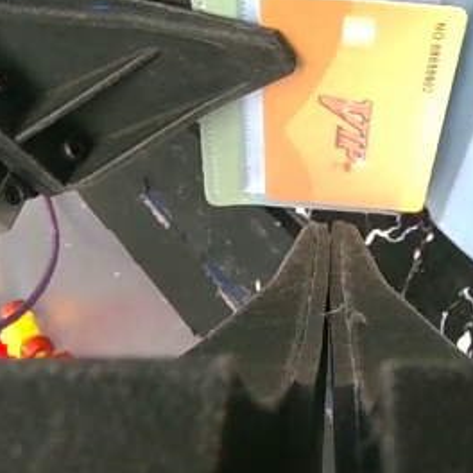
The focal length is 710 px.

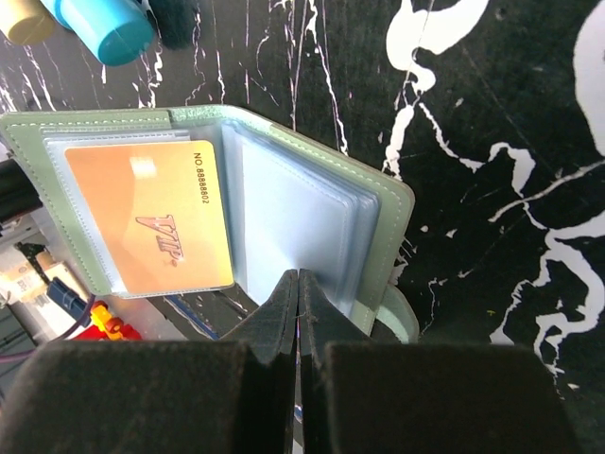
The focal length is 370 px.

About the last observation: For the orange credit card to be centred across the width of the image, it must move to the right.
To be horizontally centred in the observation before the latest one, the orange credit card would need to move left.
